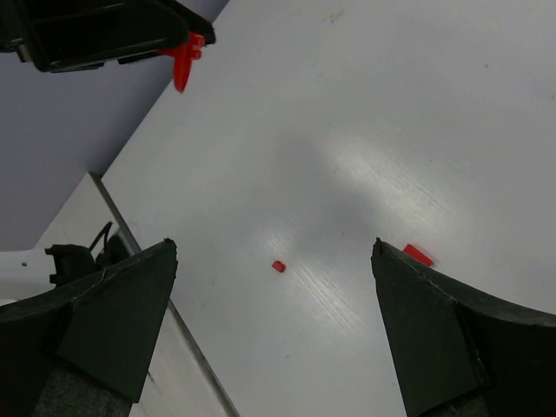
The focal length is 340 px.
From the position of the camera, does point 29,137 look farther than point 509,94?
Yes

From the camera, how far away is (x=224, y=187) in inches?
22.33

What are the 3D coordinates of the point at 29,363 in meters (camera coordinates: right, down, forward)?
(-0.050, 0.031, 0.066)

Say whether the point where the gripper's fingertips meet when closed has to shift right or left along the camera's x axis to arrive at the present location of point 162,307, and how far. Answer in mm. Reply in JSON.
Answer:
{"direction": "left", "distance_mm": 43}

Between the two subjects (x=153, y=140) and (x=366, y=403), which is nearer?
(x=366, y=403)

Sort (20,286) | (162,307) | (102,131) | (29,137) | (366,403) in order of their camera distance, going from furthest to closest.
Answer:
(102,131)
(29,137)
(20,286)
(366,403)
(162,307)

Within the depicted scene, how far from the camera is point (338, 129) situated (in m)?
0.490

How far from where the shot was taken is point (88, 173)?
0.760 meters

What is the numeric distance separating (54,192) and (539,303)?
0.874m

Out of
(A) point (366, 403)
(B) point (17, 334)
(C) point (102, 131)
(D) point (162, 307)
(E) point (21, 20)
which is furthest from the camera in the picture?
(C) point (102, 131)

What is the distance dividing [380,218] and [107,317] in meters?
0.380

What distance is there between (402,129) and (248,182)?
24.2cm

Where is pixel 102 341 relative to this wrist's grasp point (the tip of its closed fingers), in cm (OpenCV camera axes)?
(-4.4, 1.8, -5.8)

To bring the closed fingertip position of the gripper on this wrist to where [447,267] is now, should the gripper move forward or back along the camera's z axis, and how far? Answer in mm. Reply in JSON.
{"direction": "forward", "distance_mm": 234}

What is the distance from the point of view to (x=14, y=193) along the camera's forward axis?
0.692 meters

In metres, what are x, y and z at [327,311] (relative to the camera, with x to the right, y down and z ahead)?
(0.054, 0.134, 0.437)

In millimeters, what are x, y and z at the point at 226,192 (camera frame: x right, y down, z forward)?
(-96, -23, 563)

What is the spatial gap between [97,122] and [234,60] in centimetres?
32.5

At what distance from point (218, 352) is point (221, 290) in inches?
3.50

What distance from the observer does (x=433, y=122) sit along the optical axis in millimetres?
428

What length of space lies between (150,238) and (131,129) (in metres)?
0.285

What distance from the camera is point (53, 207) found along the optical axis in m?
0.765

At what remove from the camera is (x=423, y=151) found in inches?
16.74

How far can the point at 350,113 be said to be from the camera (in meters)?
0.487

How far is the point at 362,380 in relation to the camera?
39.9cm

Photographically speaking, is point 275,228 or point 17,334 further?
point 275,228

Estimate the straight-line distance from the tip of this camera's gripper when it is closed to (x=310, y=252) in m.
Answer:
0.324
